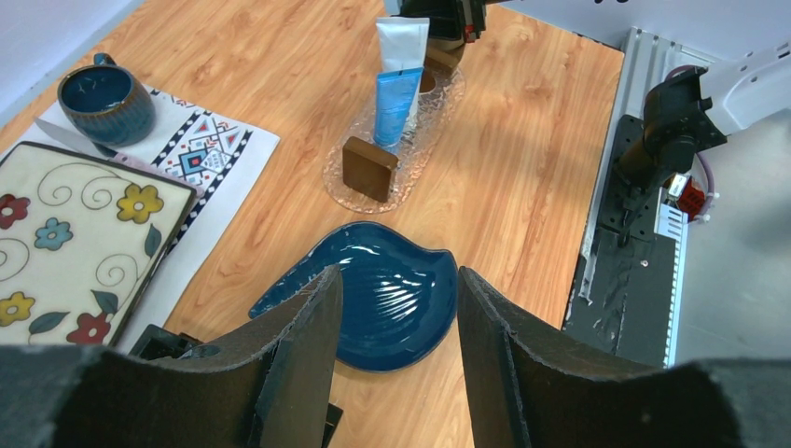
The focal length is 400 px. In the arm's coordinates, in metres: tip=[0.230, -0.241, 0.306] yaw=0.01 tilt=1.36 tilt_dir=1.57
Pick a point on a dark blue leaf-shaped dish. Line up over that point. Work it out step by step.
Dark blue leaf-shaped dish: pixel (399, 275)
Going straight down, the gripper lands at: (381, 369)
Gap right in the picture ≈ 0.017 m
Gap up in the picture ≈ 0.097 m
Picture right, in the arm's axes = (cos(yaw), sin(yaw)) = (cos(0.01), sin(0.01)) = (1.000, 0.010)
Picture up, in the arm's axes = (-sin(yaw), cos(yaw)) = (-0.010, 1.000)
Move = gap right × picture right + gap up × picture up = 0.017 × (1.000, 0.010) + 0.097 × (-0.010, 1.000) = (0.016, 0.097) m
New position = tip + move = (0.230, -0.241) + (0.016, 0.097) = (0.246, -0.144) m
Distance to move = √(0.016² + 0.097²) = 0.098 m
Lined up before the move (within 0.02 m)? 0.098 ≥ 0.02, so no
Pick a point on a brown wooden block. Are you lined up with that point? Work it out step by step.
Brown wooden block: pixel (369, 162)
Going straight down, the gripper lands at: (381, 369)
Gap right in the picture ≈ -0.019 m
Gap up in the picture ≈ 0.203 m
Picture right, in the arm's axes = (cos(yaw), sin(yaw)) = (cos(0.01), sin(0.01)) = (1.000, 0.010)
Picture up, in the arm's axes = (-sin(yaw), cos(yaw)) = (-0.010, 1.000)
Move = gap right × picture right + gap up × picture up = -0.019 × (1.000, 0.010) + 0.203 × (-0.010, 1.000) = (-0.021, 0.203) m
New position = tip + move = (0.230, -0.241) + (-0.021, 0.203) = (0.209, -0.038) m
Distance to move = √((-0.021)² + 0.203²) = 0.204 m
Lined up (within 0.02 m)? 0.204 ≥ 0.02, so no
